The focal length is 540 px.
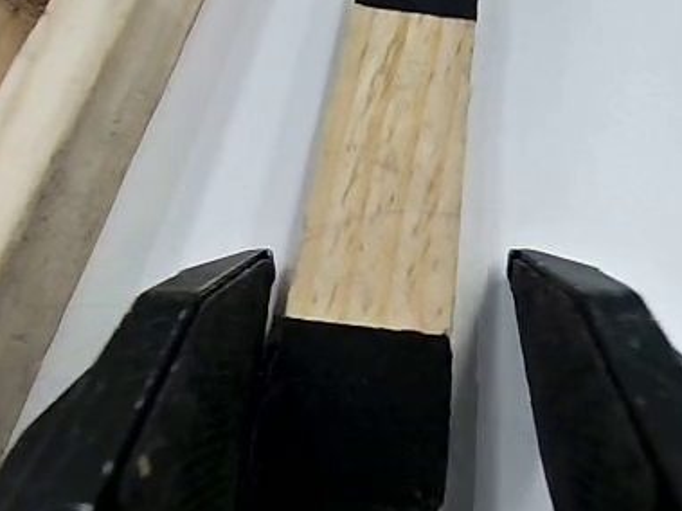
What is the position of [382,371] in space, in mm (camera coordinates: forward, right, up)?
(84, 6, -18)

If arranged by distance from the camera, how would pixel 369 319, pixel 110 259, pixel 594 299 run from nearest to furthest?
pixel 594 299 → pixel 369 319 → pixel 110 259

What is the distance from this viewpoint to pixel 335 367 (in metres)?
0.085

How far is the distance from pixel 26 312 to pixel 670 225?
120mm

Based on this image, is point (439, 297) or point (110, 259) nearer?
point (439, 297)

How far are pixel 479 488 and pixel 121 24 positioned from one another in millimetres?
105

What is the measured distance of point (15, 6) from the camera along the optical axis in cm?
11.1

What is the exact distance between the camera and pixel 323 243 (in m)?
0.093

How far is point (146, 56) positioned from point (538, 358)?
96 millimetres

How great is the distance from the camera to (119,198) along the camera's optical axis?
11.7 centimetres

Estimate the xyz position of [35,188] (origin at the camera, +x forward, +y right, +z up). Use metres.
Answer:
(0.090, -0.047, 0.011)

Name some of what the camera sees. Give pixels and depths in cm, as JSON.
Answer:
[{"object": "short black-tipped wooden crossbar", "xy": [396, 155], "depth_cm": 9.9}]

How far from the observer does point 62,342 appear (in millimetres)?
105

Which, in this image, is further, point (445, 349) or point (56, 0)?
point (56, 0)

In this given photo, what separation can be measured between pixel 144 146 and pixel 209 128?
0.55 inches

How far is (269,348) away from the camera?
0.093 meters

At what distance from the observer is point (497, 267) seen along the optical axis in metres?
0.109

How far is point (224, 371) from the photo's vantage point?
0.076 metres
